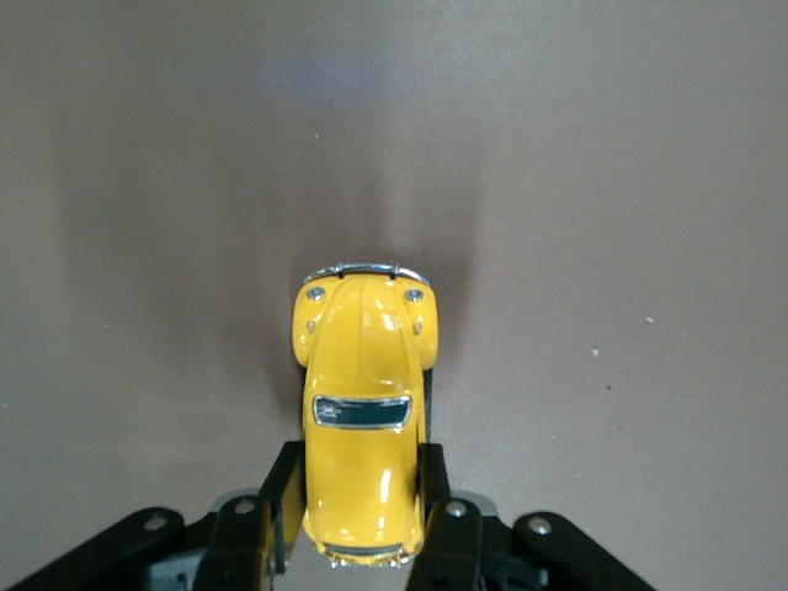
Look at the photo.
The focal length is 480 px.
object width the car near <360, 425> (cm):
3.8
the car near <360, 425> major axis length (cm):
9.3
